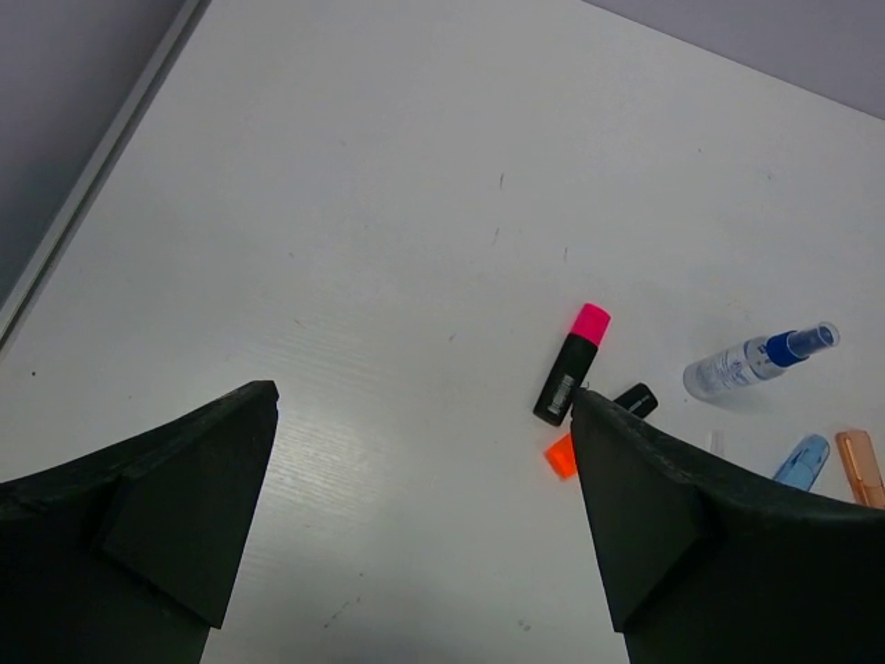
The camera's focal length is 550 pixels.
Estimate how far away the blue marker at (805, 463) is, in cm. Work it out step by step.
Actual size ≈ 2.6 cm
Edge pixels: (791, 453), (819, 472)
Size in pixels = √((819 − 791)² + (472 − 453)²) = 34 px
Depth = focal length × actual size ÷ size in pixels = 550 × 2.6 ÷ 34 = 42.1 cm
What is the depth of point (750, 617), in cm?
6.4
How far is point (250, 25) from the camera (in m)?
0.481
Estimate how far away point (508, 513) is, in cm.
39.2
